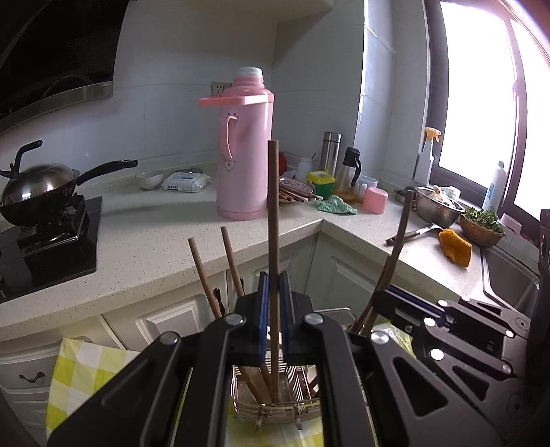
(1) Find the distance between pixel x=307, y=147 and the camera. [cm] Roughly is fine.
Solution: 84 centimetres
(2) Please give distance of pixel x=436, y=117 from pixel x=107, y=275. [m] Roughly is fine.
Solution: 1.36 metres
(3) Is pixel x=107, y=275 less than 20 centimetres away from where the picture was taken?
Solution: no
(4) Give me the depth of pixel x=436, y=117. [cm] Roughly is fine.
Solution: 73 centimetres
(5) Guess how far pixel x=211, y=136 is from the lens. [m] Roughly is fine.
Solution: 0.86 metres
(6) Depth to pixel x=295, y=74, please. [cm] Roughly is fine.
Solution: 77 centimetres
